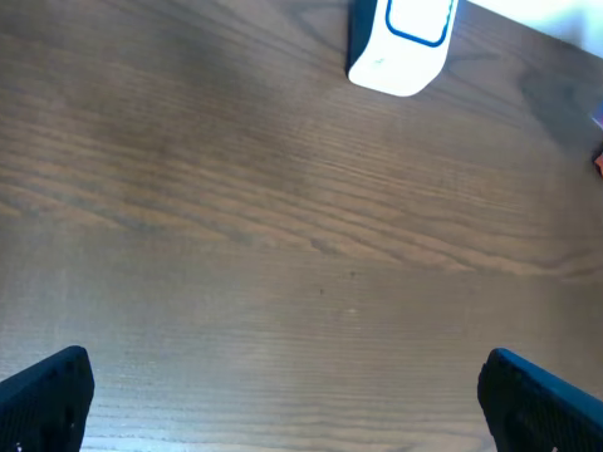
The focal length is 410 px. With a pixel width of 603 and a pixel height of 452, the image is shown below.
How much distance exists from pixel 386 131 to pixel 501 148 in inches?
6.82

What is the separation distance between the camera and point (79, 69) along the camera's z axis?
12.97 inches

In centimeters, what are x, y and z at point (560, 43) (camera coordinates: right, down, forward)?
(37.4, -26.4, 60.1)

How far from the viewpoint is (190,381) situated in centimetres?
33.0

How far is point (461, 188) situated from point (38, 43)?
1.457 feet

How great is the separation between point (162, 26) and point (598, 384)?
0.654 m

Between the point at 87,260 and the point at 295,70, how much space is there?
0.873ft

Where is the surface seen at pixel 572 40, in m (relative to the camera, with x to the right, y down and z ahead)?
(0.393, -0.269, 0.605)

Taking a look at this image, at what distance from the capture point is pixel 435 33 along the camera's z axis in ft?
1.327

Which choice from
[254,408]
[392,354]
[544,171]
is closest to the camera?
[254,408]

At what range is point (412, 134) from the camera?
46.4 centimetres

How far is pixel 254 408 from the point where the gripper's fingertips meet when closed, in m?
0.283

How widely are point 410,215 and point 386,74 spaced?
149mm

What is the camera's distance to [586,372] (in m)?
0.523

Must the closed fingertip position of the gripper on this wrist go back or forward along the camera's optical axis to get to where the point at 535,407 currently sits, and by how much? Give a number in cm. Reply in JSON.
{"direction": "back", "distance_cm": 1.8}

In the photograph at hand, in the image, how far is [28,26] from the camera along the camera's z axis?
31.8 cm

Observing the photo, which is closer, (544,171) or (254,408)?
(254,408)

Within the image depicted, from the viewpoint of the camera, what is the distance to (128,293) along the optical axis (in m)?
0.320

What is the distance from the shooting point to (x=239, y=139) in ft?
1.241

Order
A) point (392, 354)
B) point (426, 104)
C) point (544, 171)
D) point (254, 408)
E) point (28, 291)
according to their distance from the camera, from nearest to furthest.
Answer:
point (28, 291), point (254, 408), point (392, 354), point (426, 104), point (544, 171)

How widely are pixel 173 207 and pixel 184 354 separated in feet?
0.403

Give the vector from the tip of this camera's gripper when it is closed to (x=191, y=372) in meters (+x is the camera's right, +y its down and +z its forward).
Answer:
(-0.086, 0.087, 0.236)

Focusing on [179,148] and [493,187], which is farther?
[493,187]

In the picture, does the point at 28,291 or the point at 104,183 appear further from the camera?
the point at 104,183

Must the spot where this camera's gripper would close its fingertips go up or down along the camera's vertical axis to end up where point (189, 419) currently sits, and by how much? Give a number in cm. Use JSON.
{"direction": "down", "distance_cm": 12.3}

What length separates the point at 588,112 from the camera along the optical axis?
0.604 metres

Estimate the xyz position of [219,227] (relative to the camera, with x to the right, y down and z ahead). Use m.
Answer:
(-0.073, 0.002, 0.358)
